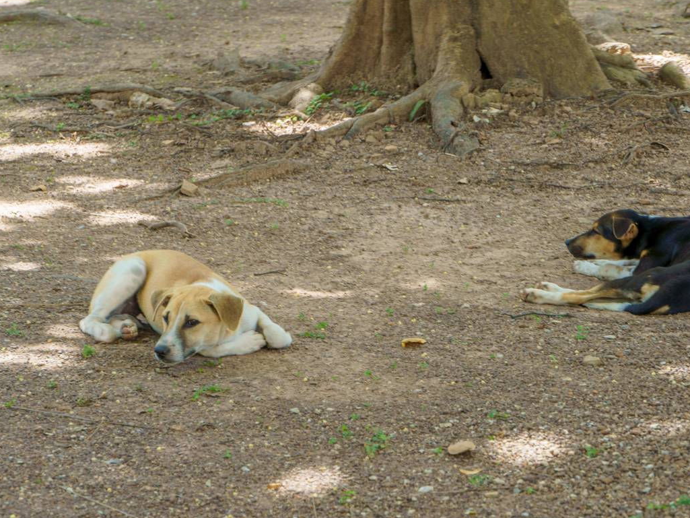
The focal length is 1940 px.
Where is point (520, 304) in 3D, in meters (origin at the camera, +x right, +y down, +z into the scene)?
(1.10, 0.28, 12.17)

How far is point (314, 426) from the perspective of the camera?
922 cm

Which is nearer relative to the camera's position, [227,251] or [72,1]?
[227,251]

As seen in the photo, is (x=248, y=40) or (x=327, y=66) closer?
(x=327, y=66)

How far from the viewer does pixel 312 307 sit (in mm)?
12163

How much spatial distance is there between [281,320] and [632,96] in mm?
8105

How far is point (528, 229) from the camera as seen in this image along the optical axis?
14965 millimetres

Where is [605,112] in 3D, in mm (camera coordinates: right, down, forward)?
(2494, -1405, 18540)

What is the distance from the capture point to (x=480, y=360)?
10.6 metres

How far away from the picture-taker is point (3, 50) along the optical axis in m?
26.9

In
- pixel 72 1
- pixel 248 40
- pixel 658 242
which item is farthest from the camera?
pixel 72 1

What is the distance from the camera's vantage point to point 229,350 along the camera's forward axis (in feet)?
34.8

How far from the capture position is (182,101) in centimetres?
2108

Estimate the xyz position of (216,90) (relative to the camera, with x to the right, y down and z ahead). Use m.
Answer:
(-1.43, -1.87, 21.47)

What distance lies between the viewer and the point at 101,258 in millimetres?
13777

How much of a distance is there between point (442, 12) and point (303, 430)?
34.9ft

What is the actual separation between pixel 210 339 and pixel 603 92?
9.53 metres

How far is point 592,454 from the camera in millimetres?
8525

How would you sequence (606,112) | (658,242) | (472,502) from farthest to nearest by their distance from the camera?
(606,112)
(658,242)
(472,502)

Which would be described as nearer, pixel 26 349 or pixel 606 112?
pixel 26 349

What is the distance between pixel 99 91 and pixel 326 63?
2724mm

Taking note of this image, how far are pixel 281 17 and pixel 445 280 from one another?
56.6ft

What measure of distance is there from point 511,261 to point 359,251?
1.14 metres
